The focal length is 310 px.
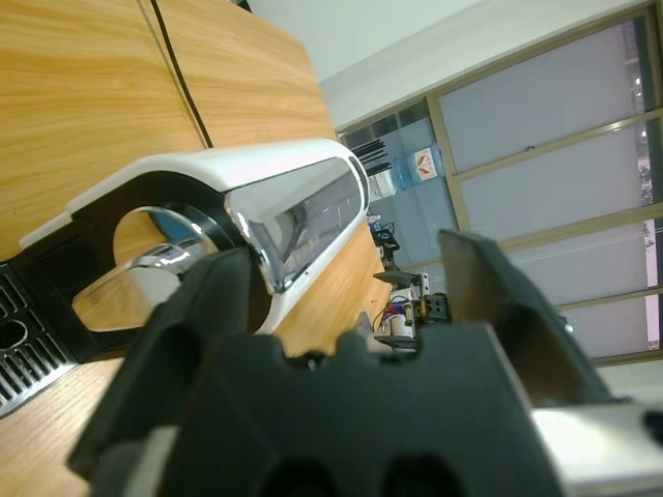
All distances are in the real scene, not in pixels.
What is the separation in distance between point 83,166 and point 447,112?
225.3 cm

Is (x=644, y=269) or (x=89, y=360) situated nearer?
(x=89, y=360)

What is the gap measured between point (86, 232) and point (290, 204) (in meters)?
0.11

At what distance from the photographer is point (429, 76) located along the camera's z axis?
191.5 cm

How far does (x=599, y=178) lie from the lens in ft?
6.42

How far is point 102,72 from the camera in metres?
0.30

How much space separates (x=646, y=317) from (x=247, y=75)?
9.841ft

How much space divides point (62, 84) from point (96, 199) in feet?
0.70

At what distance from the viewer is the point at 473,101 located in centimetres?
200.0

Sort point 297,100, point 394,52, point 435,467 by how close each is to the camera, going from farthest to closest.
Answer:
point 394,52 > point 297,100 > point 435,467

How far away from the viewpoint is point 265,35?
66.4 centimetres

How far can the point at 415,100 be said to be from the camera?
2.09 meters

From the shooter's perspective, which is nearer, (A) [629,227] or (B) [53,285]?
(B) [53,285]

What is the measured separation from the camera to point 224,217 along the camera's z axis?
131 millimetres

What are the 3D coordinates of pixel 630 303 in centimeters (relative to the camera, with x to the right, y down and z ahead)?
(212.0, 25.7, 219.6)

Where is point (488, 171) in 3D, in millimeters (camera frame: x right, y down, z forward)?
(1042, -675, 2135)

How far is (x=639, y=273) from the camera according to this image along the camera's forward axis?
2103 mm

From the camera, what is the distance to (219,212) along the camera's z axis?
0.13 m

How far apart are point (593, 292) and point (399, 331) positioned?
8.298ft

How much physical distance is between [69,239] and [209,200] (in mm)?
105

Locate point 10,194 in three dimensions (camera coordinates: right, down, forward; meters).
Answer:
(-0.241, -0.055, 0.219)

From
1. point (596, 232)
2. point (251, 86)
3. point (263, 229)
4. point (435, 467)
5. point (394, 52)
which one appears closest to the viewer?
point (435, 467)

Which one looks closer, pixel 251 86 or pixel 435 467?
pixel 435 467
